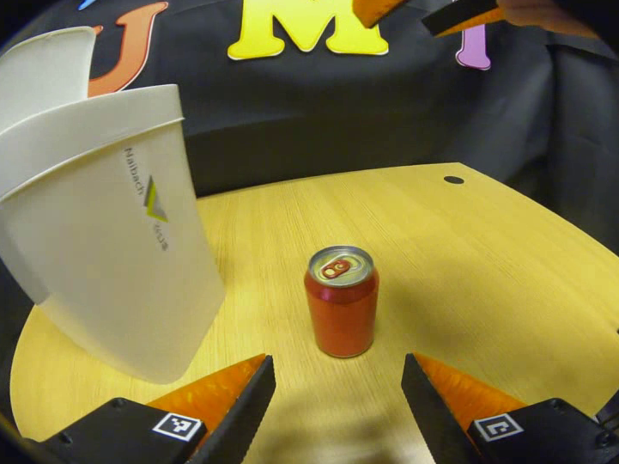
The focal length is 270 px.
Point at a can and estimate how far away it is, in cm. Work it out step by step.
Location: (342, 275)
Edges: (308, 301), (376, 301)
Apparent size = 376 - 308 = 68 px
True size ≈ 5.3 cm
Depth = focal length · true size / apparent size = 270 · 5.3 / 68 = 21.0 cm
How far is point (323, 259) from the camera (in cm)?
21.0
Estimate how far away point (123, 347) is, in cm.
14.9
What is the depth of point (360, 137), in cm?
58.4
